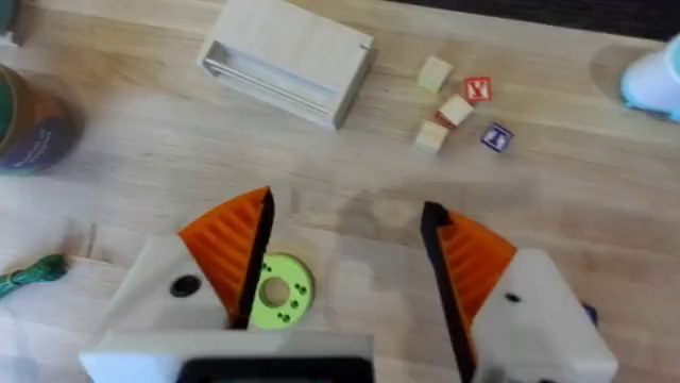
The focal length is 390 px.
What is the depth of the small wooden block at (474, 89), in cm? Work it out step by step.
Actual size ≈ 3.3 cm
Edges: (463, 89), (491, 89)
Size in pixels = 491 − 463 = 28 px
Distance from the camera = focal length × actual size / size in pixels = 390 × 3.3 / 28 = 46.0 cm
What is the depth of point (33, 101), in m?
0.446
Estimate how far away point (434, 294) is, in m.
0.471
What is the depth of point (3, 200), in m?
0.515
